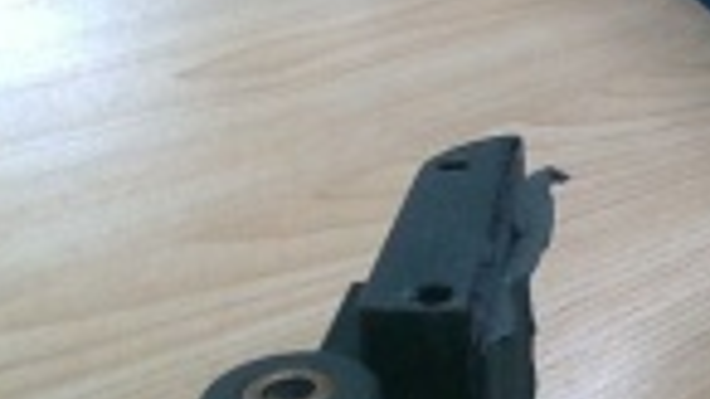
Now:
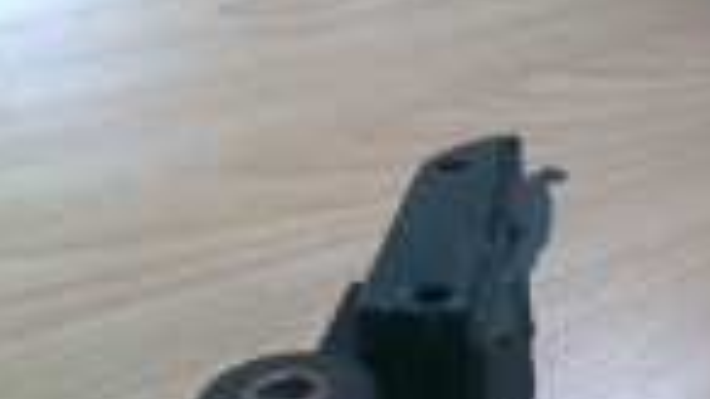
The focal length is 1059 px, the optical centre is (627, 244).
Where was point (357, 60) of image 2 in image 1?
[315, 119]
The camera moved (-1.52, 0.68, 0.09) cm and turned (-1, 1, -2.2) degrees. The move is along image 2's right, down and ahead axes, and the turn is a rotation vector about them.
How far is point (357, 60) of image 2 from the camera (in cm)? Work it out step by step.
In image 1: (315, 119)
Lens distortion: small
With the camera's turn undone = (315, 119) rotated by (1, -1, 2.2) degrees = (299, 87)
Shift in x = 299 - 357 = -58 px
Pixels from centre = 299 - 627 = -328 px
Depth = (focal length * move right - pixels from centre * move ahead) / shift = (1059 * (-1.52) - (-328) * 0.09) / (-58) = (-1609.68 - (-29.52)) / (-58) = -1580.16 / (-58) = 27.2 cm
